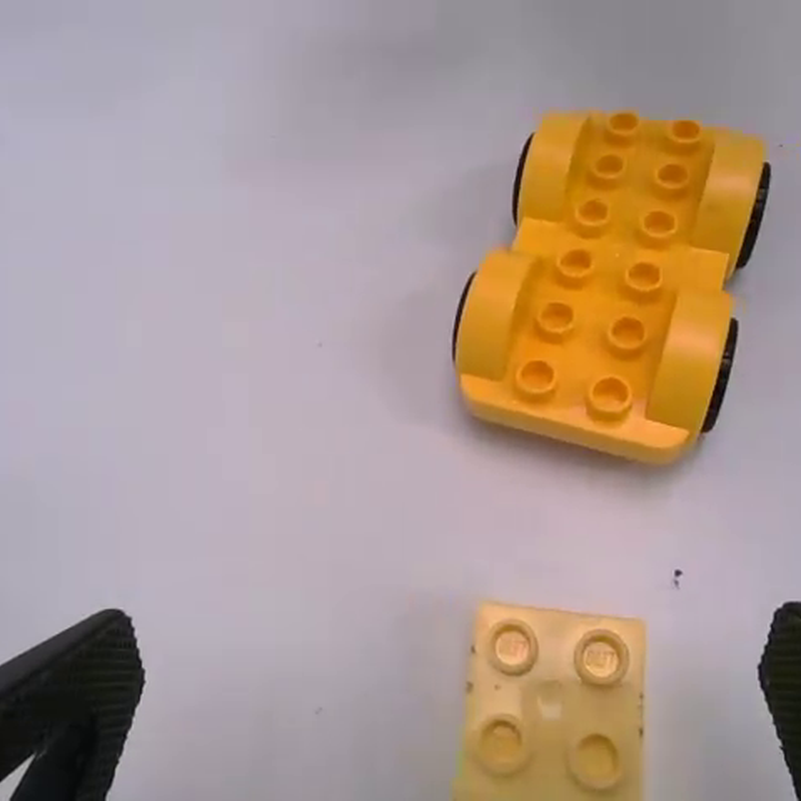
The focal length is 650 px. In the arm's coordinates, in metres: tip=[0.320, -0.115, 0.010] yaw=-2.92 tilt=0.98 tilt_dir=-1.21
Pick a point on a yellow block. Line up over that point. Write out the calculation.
Yellow block: pixel (556, 676)
Going straight down, the gripper lands at: (485, 668)
Offset right in the picture ≈ 0.013 m
Offset up in the picture ≈ -0.002 m
Picture right, in the arm's axes = (cos(yaw), sin(yaw)) = (cos(-2.92), sin(-2.92)) = (-0.976, -0.220)
Picture up, in the arm's axes = (-sin(yaw), cos(yaw)) = (0.220, -0.976)
Move = offset right × picture right + offset up × picture up = 0.013 × (-0.976, -0.220) + (-0.002) × (0.220, -0.976) = (-0.013, -0.001) m
Goal = tip + move = (0.320, -0.115) + (-0.013, -0.001) = (0.307, -0.116) m
Length of the move = √((-0.013)² + (-0.001)²) = 0.013 m
Already lined up (within 0.02 m)? 0.013 < 0.02, so yes
